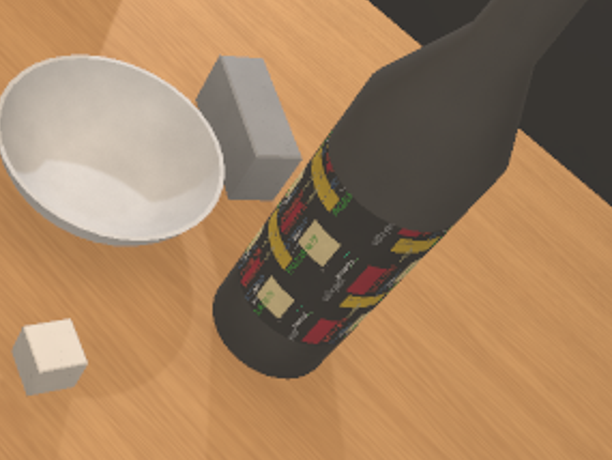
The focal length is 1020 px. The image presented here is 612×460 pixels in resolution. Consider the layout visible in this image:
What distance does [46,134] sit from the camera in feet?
2.08

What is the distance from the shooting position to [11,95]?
60.1 centimetres

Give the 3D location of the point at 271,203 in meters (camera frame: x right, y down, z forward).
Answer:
(-0.023, -0.018, 0.698)

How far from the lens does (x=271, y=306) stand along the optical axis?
572mm

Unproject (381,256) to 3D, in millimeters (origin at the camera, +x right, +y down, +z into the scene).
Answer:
(35, 13, 525)

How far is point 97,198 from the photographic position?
62.7 centimetres

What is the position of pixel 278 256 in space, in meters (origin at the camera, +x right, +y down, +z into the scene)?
(-0.015, 0.014, 0.556)

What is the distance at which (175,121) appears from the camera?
0.66 metres

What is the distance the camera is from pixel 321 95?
78.9 cm

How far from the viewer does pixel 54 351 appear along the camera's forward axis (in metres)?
0.52

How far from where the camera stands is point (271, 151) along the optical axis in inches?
25.89

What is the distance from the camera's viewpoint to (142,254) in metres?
0.62
